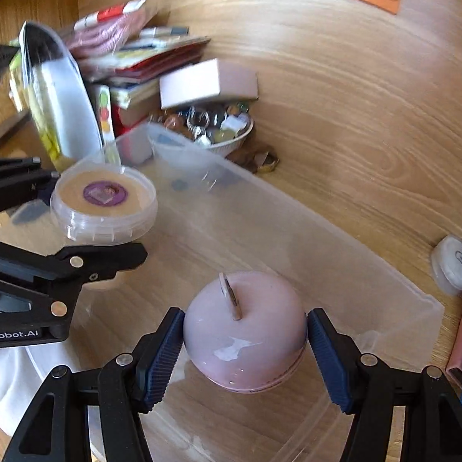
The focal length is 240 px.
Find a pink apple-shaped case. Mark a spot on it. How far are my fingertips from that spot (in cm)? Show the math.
Where the fingertips would meet: pixel (247, 320), depth ≈ 12.9 cm
Pink apple-shaped case: pixel (244, 329), depth ≈ 9.4 cm
Forward = object depth - fingertip depth = 9.4 - 12.9 = -3.5 cm
Right of the fingertips ≈ -0.1 cm
Down from the fingertips ≈ -0.6 cm
Distance = sqrt(forward^2 + right^2 + down^2) = sqrt((-3.5)^2 + (-0.1)^2 + (-0.6)^2) = 3.6 cm
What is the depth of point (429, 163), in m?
0.17
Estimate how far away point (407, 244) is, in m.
0.22
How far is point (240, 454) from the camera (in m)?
0.12
